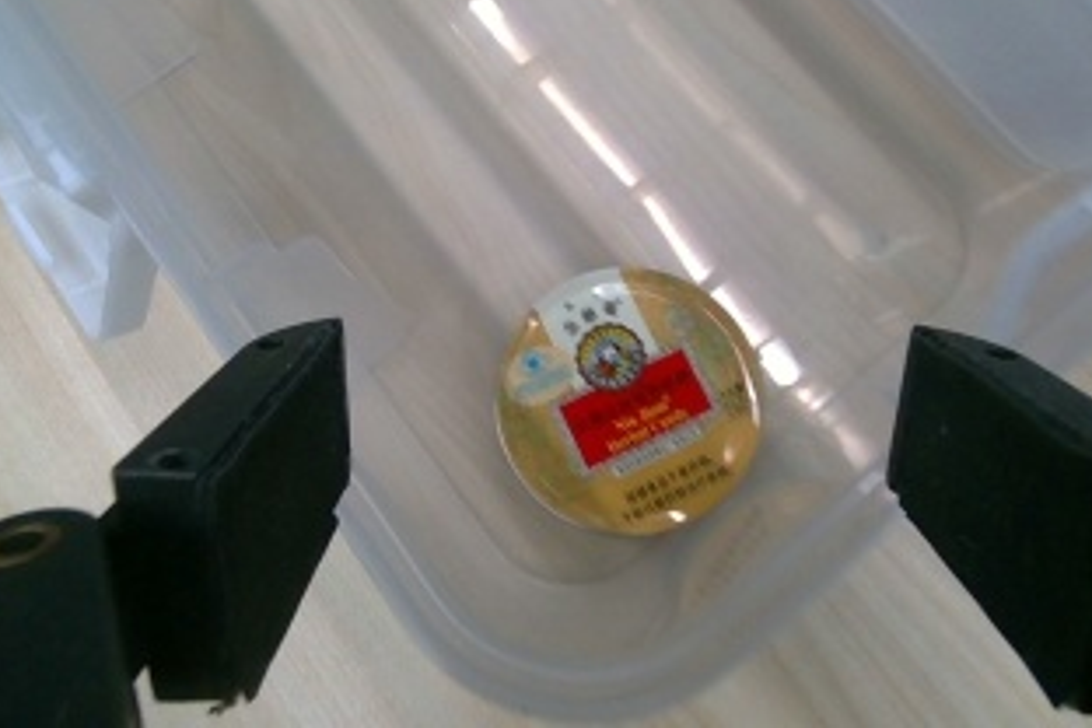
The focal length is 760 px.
(1) What's the grasp width for the round gold candy tin? Answer in mm. Leave out the unit.
Solution: 67
(2) I'd like to know which is nearer the camera: the round gold candy tin or the box.
Solution: round gold candy tin
